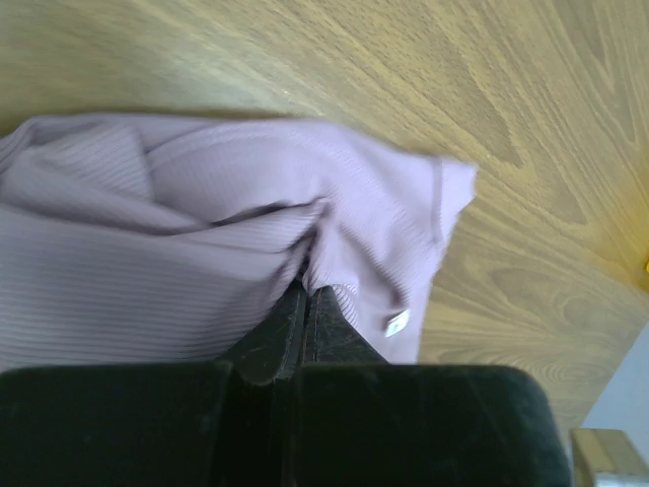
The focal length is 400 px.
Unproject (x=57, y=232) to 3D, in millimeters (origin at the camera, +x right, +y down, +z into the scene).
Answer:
(-72, -4, 104)

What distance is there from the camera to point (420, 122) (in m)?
0.17

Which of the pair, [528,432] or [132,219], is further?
[132,219]

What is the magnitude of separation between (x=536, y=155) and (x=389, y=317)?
136 millimetres

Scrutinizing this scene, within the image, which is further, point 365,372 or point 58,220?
point 58,220

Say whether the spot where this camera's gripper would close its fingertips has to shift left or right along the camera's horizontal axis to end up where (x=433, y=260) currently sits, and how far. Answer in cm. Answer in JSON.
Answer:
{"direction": "right", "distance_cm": 5.6}

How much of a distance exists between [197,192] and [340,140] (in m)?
0.05

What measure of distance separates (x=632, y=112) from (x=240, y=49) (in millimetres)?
302

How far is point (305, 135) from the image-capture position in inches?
5.36

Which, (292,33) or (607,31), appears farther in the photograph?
(607,31)

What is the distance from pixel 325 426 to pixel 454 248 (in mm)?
207

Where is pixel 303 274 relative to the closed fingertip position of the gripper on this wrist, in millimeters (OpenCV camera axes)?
(-3, -7, -6)

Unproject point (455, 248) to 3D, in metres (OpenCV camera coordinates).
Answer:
(0.073, -0.001, 0.224)

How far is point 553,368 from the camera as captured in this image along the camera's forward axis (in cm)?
42.5

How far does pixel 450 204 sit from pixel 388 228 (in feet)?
0.13

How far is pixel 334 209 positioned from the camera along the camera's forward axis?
5.95 inches

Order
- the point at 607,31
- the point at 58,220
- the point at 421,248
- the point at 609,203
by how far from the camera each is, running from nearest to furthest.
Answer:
the point at 58,220
the point at 421,248
the point at 607,31
the point at 609,203

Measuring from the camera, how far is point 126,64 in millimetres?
103

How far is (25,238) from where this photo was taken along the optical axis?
0.10m

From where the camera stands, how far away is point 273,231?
13.7 cm

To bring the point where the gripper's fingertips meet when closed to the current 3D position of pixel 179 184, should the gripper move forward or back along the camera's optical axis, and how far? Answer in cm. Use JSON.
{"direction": "back", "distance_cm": 2.8}

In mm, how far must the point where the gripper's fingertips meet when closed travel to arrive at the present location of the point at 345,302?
13

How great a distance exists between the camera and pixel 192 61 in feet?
0.37

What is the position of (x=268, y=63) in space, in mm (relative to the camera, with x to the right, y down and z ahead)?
(-19, -58, 124)

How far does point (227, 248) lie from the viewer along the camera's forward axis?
0.13 meters

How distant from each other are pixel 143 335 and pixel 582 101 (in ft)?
0.89

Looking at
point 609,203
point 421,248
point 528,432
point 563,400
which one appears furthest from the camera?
point 563,400
